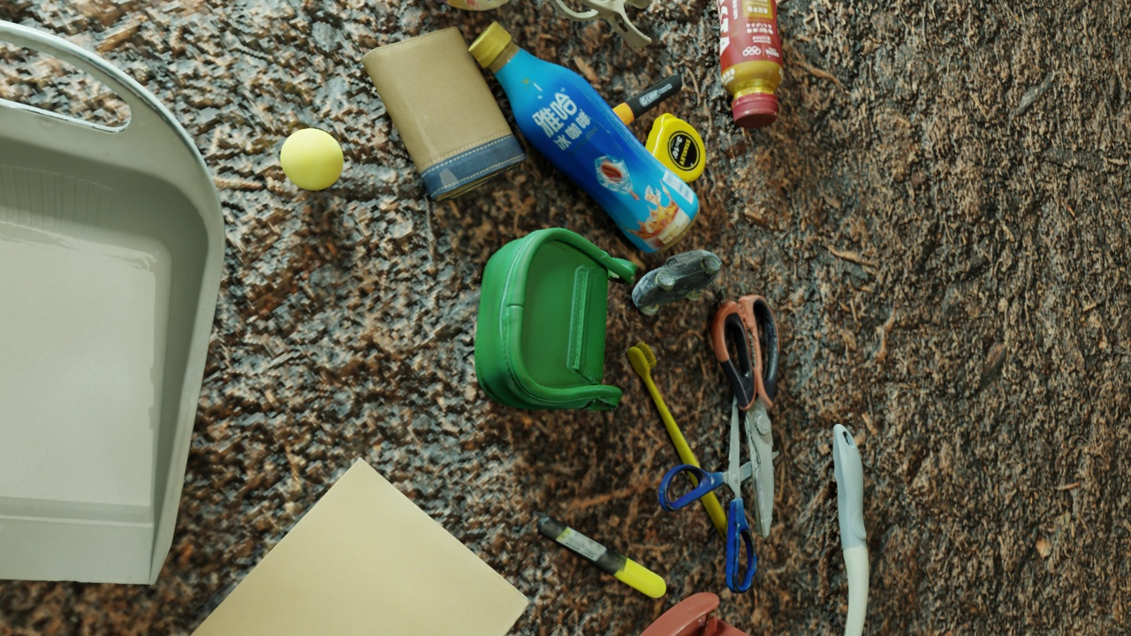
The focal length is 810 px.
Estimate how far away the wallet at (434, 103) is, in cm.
60.0
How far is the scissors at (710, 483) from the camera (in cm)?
68.5
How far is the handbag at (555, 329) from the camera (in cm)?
60.6
